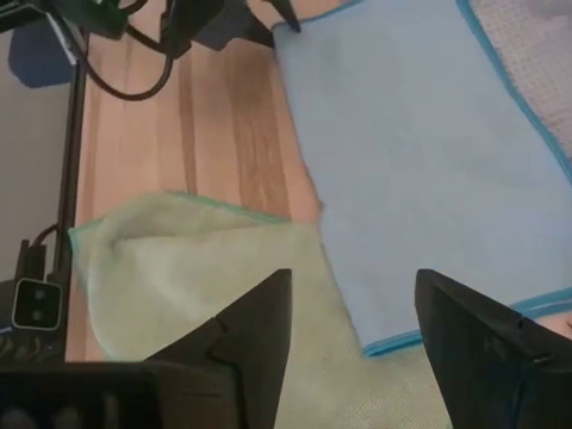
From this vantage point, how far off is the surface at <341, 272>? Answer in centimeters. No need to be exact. Roughly 32 cm.
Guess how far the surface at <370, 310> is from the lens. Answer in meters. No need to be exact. Roughly 0.30 m.
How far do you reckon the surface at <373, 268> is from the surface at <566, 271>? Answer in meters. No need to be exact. Roughly 0.14 m.
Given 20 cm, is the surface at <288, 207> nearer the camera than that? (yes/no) No.
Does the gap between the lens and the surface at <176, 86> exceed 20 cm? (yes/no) Yes.
